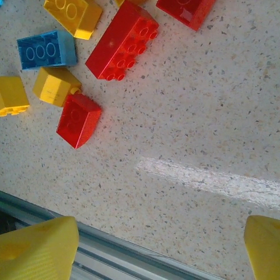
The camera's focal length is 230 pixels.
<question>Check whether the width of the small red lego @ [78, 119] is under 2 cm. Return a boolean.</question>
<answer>false</answer>
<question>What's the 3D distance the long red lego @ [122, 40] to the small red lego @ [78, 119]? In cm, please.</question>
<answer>9.5 cm or so.</answer>
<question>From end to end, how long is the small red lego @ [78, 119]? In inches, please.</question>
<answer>Around 2.1 in, longest side.</answer>
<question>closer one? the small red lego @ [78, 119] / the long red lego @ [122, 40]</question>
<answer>The long red lego is nearer the lens.</answer>
